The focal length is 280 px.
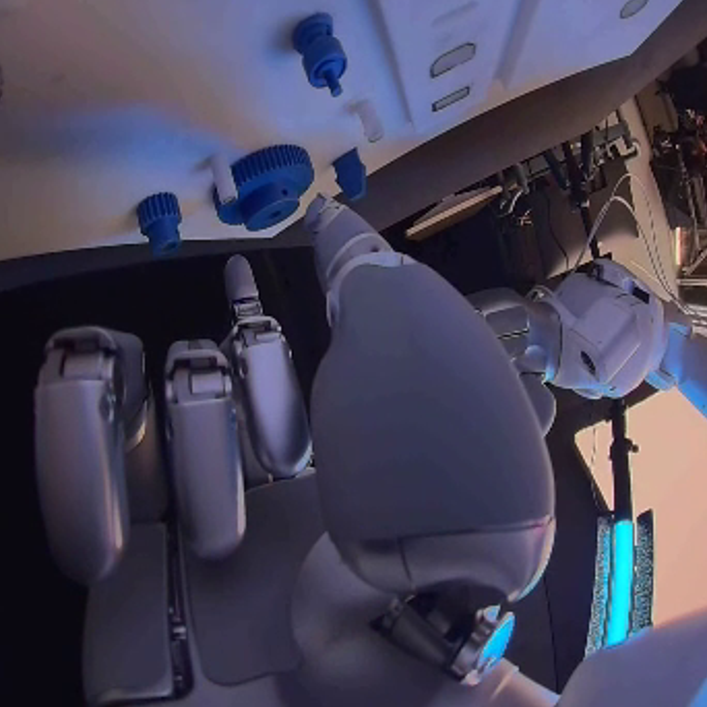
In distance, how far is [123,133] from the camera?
6.0cm

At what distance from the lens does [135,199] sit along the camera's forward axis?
0.315ft

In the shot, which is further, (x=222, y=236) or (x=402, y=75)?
(x=222, y=236)

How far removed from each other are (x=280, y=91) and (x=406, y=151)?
5.97 inches

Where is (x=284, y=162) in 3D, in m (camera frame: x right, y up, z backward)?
(-0.034, 0.078, -0.126)

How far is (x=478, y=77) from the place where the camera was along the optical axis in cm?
11.3

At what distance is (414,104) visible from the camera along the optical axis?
0.123 m

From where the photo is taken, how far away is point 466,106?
0.467 ft

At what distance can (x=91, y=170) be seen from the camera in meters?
0.063

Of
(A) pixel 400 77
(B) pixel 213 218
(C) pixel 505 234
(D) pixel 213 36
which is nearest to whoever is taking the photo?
(D) pixel 213 36

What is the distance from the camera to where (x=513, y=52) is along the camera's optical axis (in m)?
0.101

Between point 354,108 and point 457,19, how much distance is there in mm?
65

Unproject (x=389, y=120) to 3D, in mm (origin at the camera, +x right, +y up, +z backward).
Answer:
(25, 113, -147)

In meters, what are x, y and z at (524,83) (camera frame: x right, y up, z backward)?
(0.126, 0.144, -0.139)

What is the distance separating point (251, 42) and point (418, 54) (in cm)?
6.8

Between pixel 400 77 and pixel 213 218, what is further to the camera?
pixel 213 218

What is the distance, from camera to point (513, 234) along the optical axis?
6.359ft

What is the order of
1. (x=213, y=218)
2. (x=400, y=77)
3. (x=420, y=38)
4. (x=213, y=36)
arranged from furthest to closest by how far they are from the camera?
1. (x=213, y=218)
2. (x=400, y=77)
3. (x=420, y=38)
4. (x=213, y=36)

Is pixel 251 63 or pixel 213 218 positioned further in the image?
pixel 213 218

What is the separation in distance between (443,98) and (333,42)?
0.093 m

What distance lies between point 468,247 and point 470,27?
228.4 cm

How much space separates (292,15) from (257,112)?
4.2 cm

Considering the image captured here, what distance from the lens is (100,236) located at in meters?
0.101
